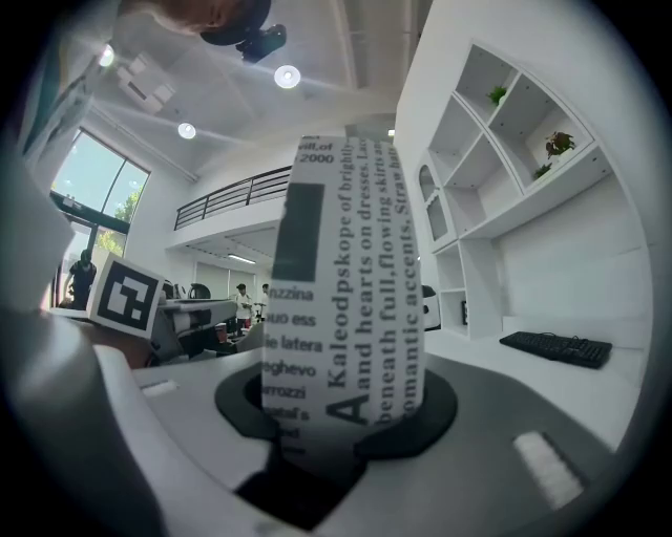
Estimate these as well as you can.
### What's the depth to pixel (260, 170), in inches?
Estimated at 120.8 inches.

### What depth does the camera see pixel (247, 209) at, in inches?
Close to 106.3 inches.

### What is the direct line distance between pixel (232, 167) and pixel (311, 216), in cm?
Close to 485.6 centimeters.

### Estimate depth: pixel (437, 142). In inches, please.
Maybe 28.4 inches.

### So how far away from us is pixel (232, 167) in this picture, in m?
3.239 meters, roughly.

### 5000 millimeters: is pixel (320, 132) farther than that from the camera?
No.

